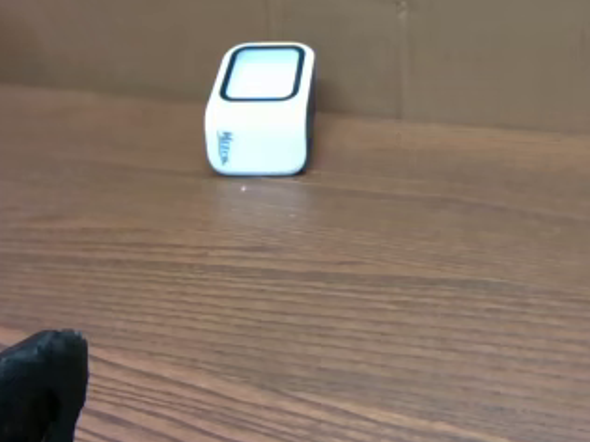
- Planning a pinch grasp on the small white box: how wide is it?
- Around 9.2cm, I'd say.
- What's the distance to the small white box from the camera position?
- Close to 54.7cm.
